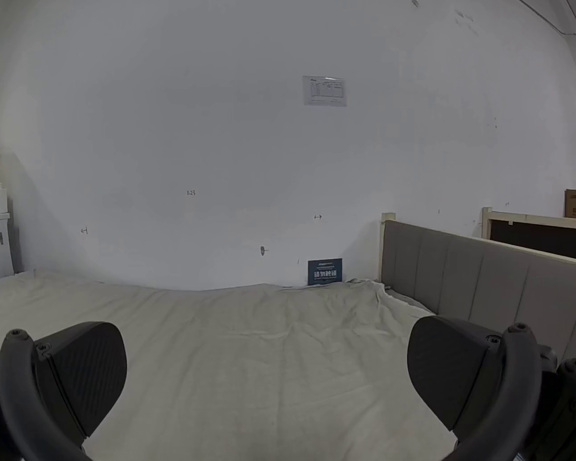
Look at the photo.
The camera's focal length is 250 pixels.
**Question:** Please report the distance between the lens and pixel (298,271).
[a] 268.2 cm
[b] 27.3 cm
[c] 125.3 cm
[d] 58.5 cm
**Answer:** [c] 125.3 cm

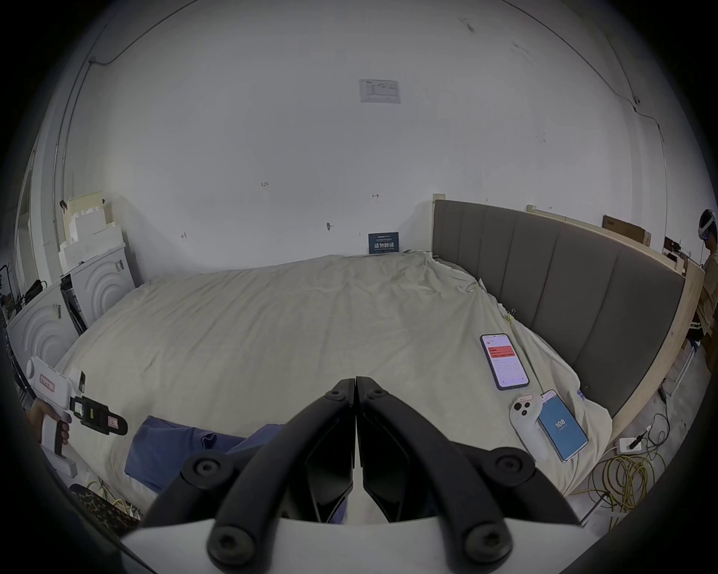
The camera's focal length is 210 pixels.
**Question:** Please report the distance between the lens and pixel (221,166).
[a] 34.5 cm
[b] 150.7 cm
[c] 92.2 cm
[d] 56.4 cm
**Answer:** [c] 92.2 cm

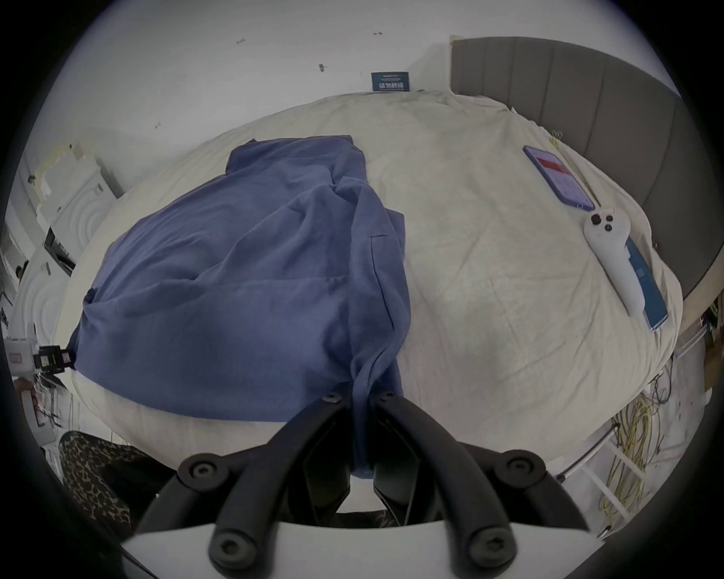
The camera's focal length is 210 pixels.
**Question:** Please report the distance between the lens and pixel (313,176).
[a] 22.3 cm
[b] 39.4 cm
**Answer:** [a] 22.3 cm

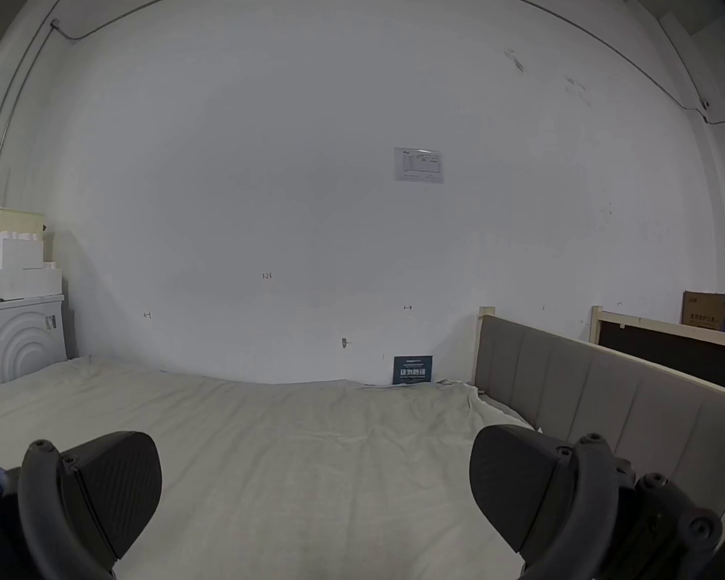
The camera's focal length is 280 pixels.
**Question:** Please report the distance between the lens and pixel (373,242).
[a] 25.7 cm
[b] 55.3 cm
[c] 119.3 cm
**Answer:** [c] 119.3 cm

